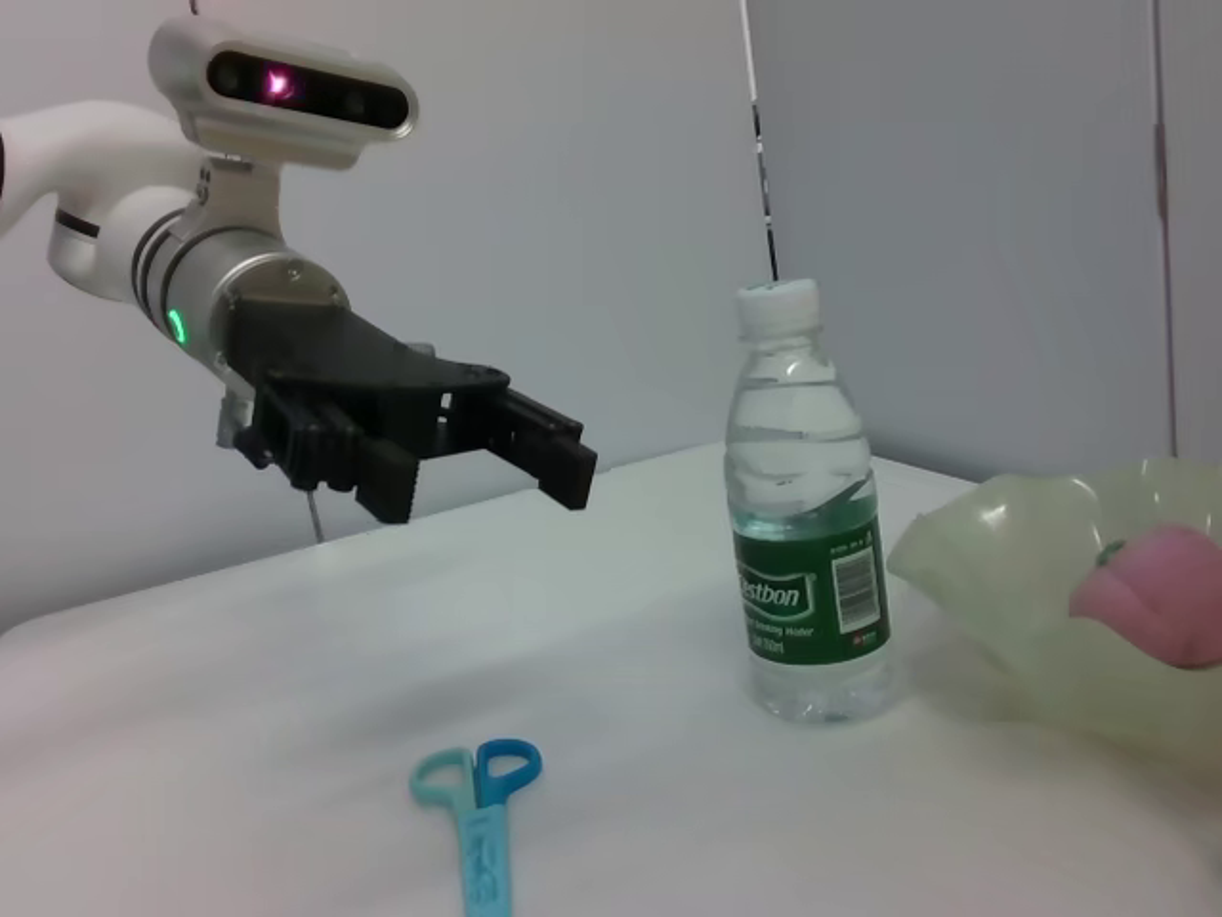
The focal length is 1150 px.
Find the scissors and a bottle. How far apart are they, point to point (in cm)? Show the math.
Scissors: pixel (482, 793), depth ≈ 45.3 cm
Bottle: pixel (799, 478), depth ≈ 44.7 cm
Offset across the image ≈ 17.4 cm
Depth offset = 45.3 - 44.7 = 0.6 cm
Distance = √(offset across the image² + depth offset²) = √(17.4² + 0.6²) = 17.4 cm
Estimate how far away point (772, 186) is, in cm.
93.9
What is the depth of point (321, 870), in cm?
42.8
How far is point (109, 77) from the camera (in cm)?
77.2
